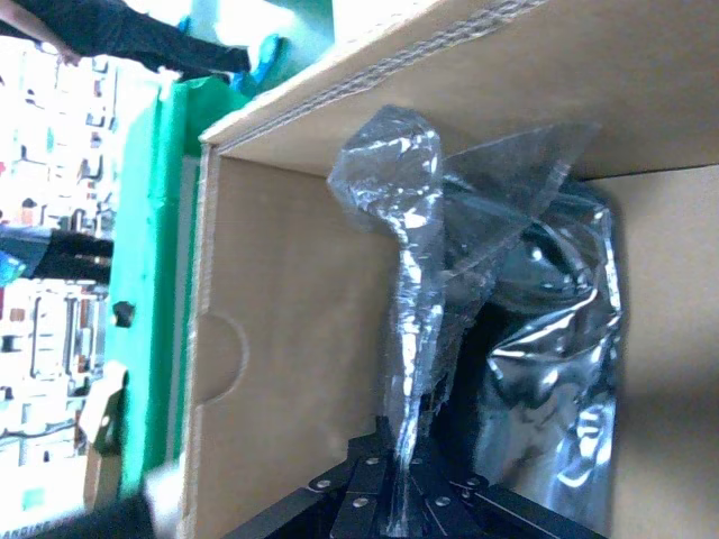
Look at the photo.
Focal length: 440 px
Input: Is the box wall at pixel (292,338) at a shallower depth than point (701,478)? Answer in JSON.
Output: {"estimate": false}
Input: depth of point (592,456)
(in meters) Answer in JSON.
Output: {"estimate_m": 0.210}
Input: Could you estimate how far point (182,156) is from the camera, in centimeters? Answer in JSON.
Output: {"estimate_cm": 97.0}
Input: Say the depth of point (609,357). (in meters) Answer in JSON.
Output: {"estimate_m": 0.209}
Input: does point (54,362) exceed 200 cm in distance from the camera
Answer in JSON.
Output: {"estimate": true}
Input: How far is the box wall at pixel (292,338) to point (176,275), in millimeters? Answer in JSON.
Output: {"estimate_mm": 805}
